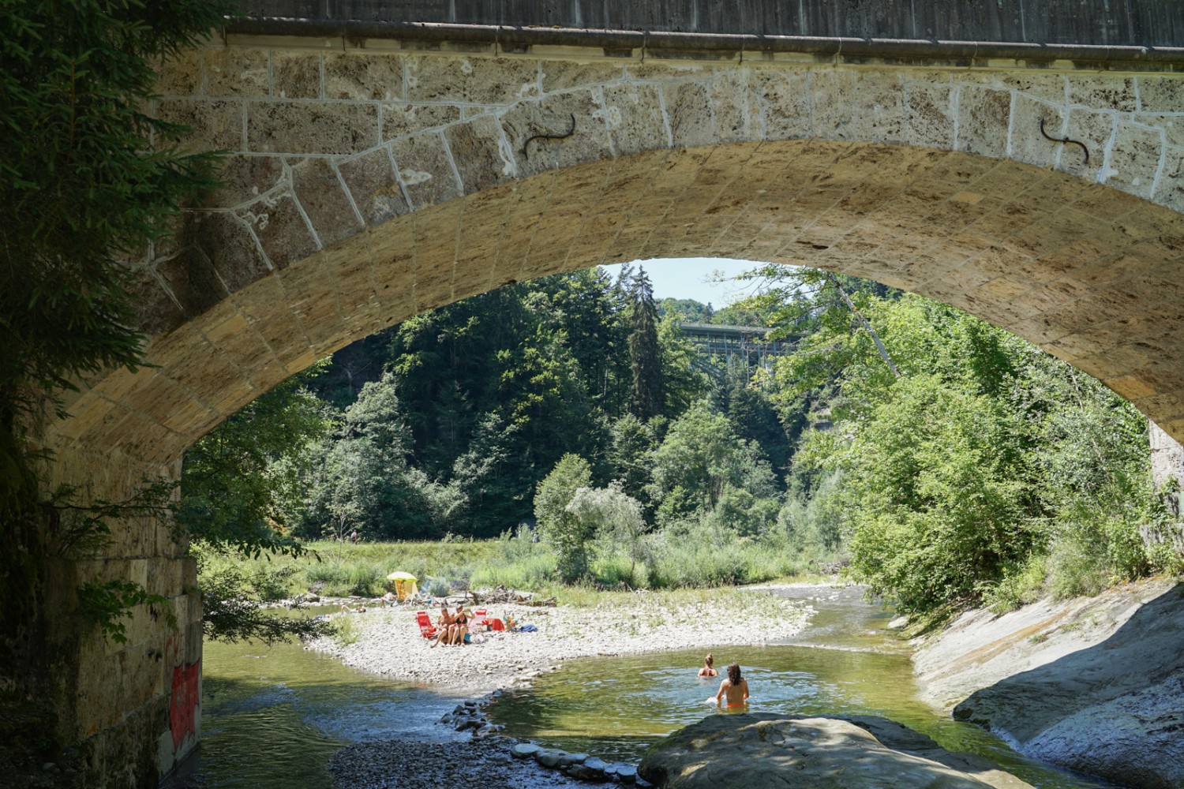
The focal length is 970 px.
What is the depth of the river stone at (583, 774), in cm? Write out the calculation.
Opposite edges: (566, 770), (604, 774)
Physical span ≈ 31.7 cm
Apparent span = √((604 - 566)² + (774 - 770)²) = 38 px
Depth = focal length × physical span / apparent span = 970 × 31.7 / 38 = 809.2 cm
